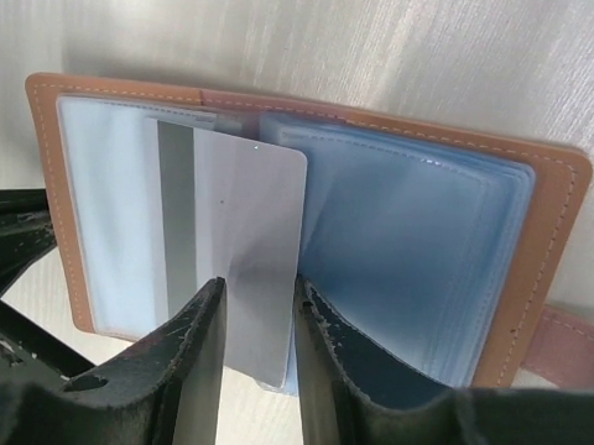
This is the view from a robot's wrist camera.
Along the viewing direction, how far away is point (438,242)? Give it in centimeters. 12.6
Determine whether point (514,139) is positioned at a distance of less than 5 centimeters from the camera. No
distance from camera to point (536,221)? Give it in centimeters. 11.6
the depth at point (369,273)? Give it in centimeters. 13.7
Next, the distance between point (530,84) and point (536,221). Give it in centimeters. 3.2
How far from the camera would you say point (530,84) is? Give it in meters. 0.109
